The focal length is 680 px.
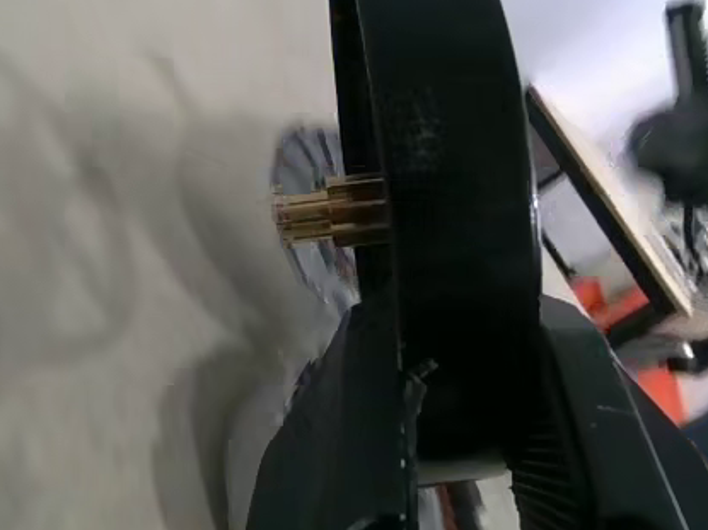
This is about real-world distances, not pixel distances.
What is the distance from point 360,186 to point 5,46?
16.4 cm

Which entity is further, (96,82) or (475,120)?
(96,82)

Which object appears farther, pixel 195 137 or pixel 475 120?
pixel 195 137

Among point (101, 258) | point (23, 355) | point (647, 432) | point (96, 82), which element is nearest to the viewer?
point (647, 432)

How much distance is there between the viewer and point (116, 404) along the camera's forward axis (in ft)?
0.573

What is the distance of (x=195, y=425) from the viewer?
0.190 meters

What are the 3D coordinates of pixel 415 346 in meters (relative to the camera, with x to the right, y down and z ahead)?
(0.007, 0.009, 0.076)

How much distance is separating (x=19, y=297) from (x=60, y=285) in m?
0.013

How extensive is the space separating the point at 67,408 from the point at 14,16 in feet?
0.457

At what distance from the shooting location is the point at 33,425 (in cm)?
15.5

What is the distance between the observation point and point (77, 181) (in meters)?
0.207

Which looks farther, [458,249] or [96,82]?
[96,82]

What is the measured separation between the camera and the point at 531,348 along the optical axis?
0.077m

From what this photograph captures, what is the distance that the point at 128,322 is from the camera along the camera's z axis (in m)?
0.193

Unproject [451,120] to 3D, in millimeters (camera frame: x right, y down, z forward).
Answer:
(11, -16, 75)

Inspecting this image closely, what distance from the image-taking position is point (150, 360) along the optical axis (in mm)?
192

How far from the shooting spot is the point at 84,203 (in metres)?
0.204

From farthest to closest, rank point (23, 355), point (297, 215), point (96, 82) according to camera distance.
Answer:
point (96, 82) > point (23, 355) > point (297, 215)

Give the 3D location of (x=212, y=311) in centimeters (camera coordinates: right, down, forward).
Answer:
(-4.6, 1.5, 22.4)

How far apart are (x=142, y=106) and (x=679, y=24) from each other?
20.5 centimetres

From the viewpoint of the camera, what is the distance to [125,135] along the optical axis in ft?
0.781

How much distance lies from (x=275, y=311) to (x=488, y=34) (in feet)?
0.607

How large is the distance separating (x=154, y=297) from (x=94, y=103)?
0.251 feet
